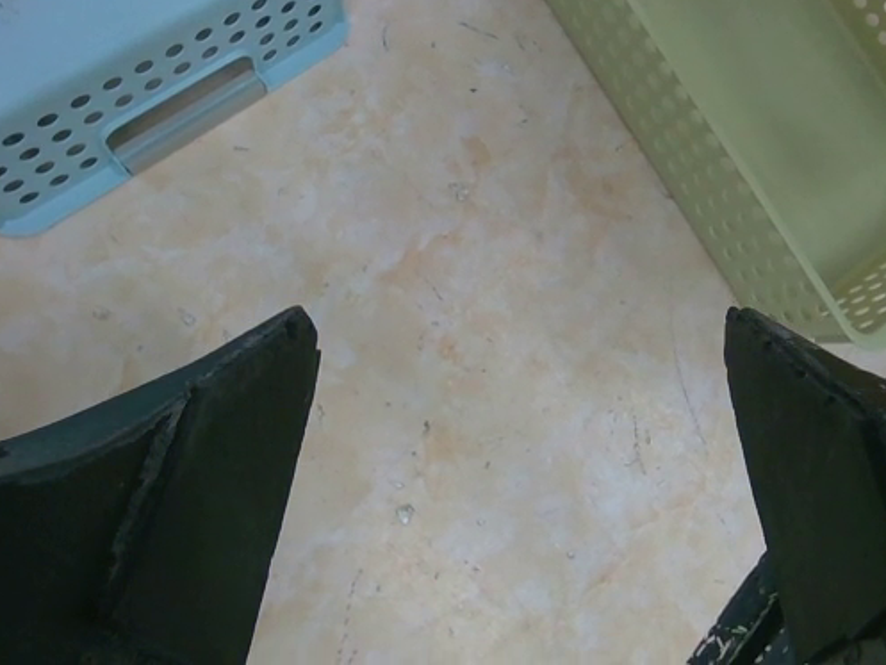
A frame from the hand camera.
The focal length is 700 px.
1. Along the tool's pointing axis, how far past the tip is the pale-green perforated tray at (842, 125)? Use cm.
28
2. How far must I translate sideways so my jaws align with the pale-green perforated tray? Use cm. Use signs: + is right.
+22
